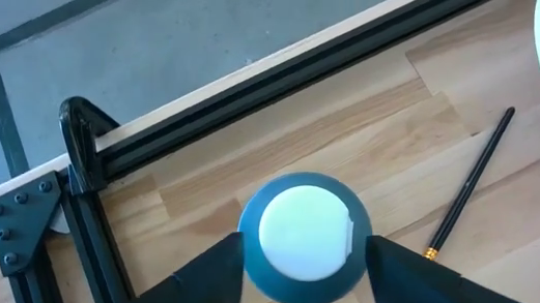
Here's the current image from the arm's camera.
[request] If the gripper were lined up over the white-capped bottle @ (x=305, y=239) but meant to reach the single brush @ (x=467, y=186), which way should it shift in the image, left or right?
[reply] Right
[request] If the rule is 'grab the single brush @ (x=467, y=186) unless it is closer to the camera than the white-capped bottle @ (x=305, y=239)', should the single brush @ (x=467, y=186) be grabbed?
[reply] Yes
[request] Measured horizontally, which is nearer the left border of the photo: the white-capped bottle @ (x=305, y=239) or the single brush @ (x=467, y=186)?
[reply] The white-capped bottle
